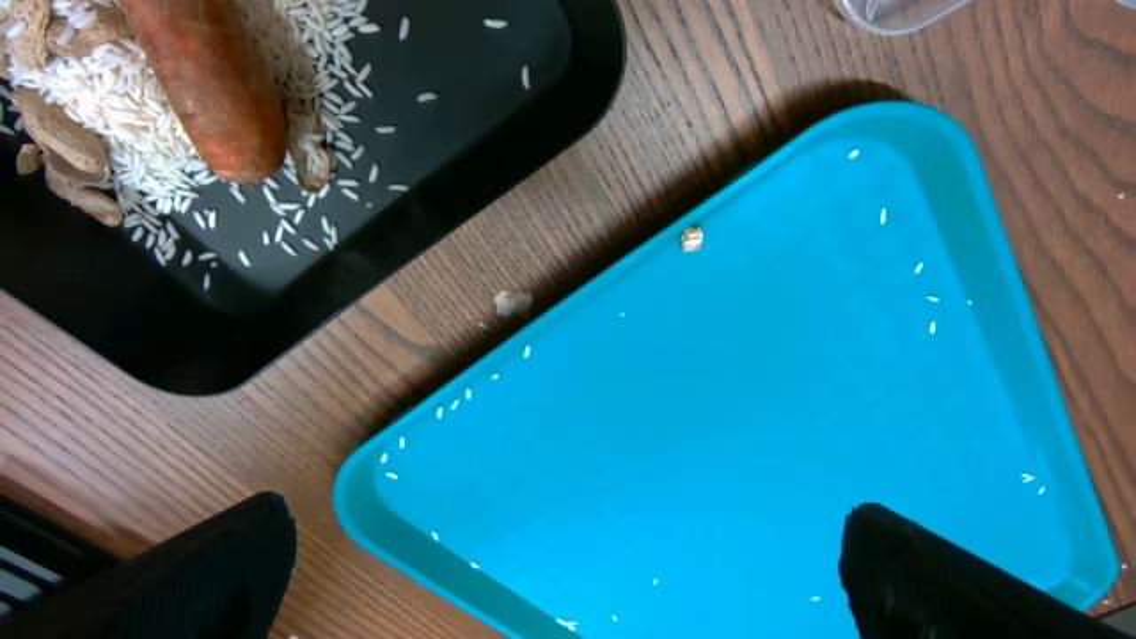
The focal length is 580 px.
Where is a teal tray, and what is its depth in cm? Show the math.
Location: (764, 409)
Opposite edges: (382, 560), (1039, 335)
Span in pixels = sqrt((1039 - 382)^2 + (560 - 335)^2) = 694 px
Actual span ≈ 31.8 cm
Depth = focal length * actual span / span in pixels = 580 * 31.8 / 694 = 26.6 cm
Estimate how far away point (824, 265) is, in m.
0.24
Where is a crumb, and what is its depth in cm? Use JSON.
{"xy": [512, 304], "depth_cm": 23.4}
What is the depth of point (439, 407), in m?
0.25
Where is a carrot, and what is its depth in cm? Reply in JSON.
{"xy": [212, 80], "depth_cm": 15.1}
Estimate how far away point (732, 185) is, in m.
0.20
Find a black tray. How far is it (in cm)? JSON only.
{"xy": [409, 196], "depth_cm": 20.0}
